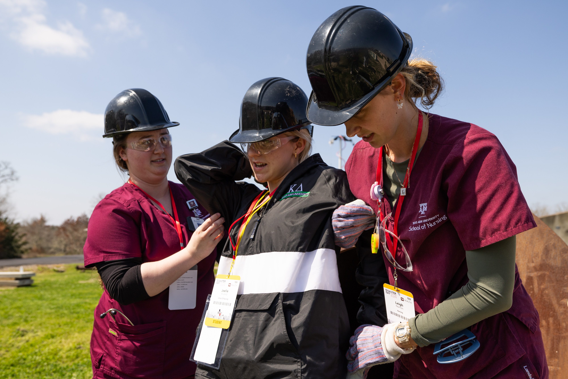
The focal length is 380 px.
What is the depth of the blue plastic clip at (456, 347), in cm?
143.0
